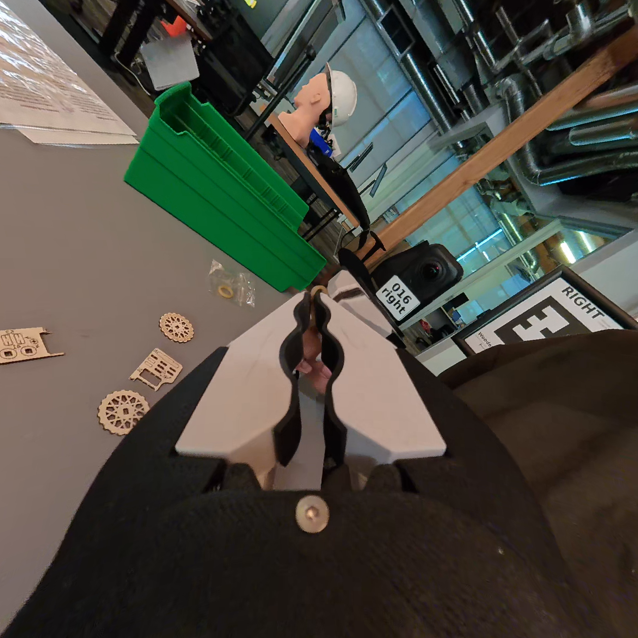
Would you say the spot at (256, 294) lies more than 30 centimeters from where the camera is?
yes
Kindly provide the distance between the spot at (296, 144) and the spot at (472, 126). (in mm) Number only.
3542
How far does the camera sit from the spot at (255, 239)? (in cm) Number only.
41.6
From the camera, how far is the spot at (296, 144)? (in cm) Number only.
143.9
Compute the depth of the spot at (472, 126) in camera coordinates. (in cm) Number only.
375.0
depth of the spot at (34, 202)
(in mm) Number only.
237
